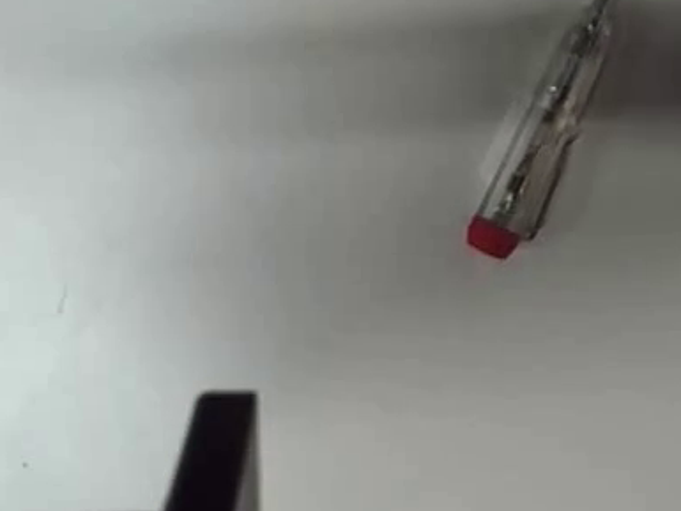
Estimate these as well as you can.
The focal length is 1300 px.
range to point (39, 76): 38 cm
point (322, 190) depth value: 39 cm
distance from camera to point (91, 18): 38 cm
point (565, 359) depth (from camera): 40 cm
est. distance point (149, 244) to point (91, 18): 7 cm
